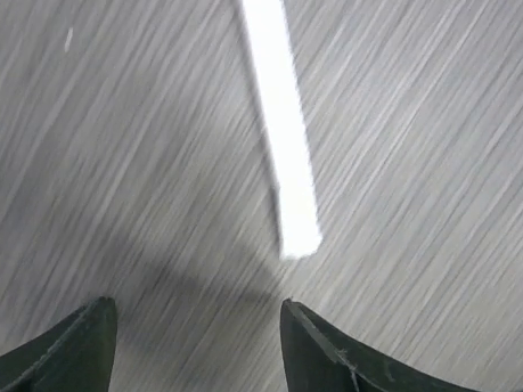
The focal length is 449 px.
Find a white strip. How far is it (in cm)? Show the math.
Pixel: (280, 125)
Opposite edges: (260, 119), (302, 112)
Apparent span = √((302 − 260)² + (119 − 112)²) = 43 px
Actual span ≈ 1.4 cm
Distance from the camera = focal length × actual span / apparent span = 449 × 1.4 / 43 = 14.6 cm
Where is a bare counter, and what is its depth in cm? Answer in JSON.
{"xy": [12, 148], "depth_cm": 13.6}
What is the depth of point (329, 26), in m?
0.138
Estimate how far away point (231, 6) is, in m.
0.133
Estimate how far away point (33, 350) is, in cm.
9.6
